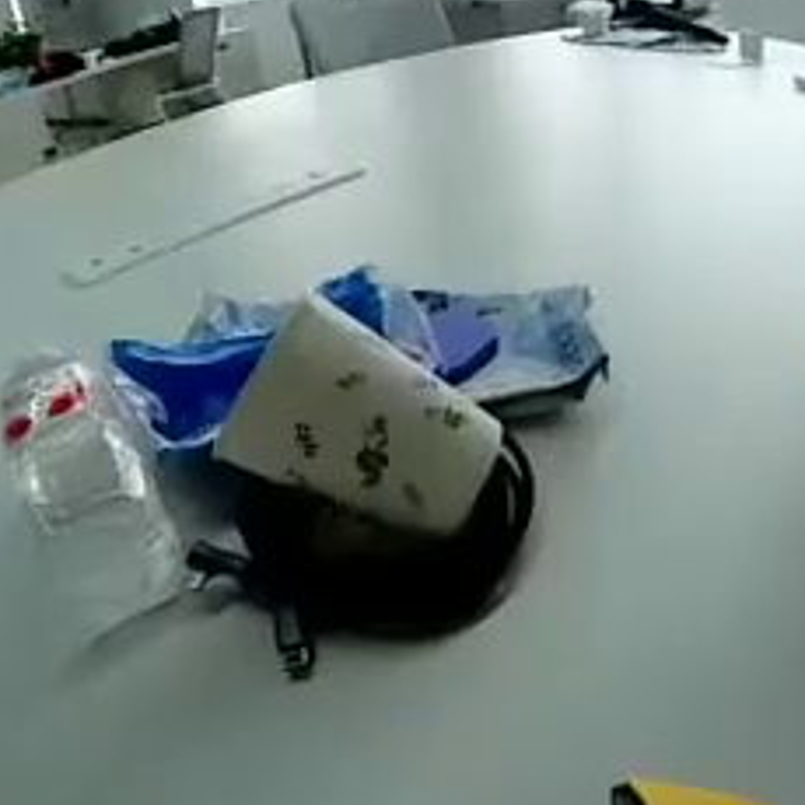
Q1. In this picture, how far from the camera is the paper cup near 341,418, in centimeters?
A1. The distance from the camera to the paper cup near 341,418 is 22.5 centimeters.

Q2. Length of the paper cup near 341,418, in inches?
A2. At full length, the paper cup near 341,418 measures close to 3.2 inches.

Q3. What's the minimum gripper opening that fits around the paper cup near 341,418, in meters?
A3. The width across the paper cup near 341,418 works out to 0.051 meters.

